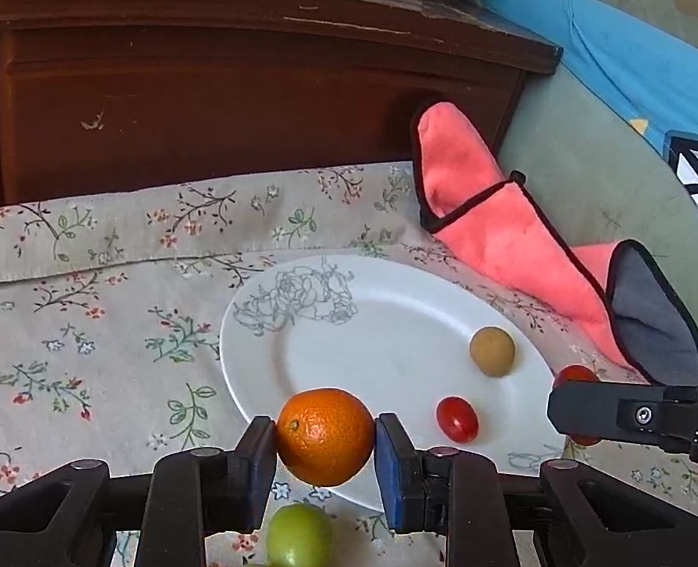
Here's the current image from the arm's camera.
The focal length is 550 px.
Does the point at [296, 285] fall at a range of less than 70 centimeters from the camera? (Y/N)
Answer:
Y
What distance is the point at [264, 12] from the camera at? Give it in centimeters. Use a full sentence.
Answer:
Measured from the camera, the point at [264, 12] is 30.4 centimeters away.
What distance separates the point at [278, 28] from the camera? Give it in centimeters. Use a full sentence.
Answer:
The distance between the lens and the point at [278, 28] is 31.7 centimeters.
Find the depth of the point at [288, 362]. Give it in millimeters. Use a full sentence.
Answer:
The point at [288, 362] sits 290 millimeters from the camera.
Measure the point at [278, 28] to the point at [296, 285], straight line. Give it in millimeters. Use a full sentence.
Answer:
The Euclidean distance from the point at [278, 28] to the point at [296, 285] measures 163 millimeters.
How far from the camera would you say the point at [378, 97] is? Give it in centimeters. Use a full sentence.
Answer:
The point at [378, 97] has a depth from the camera of 40.8 centimeters.
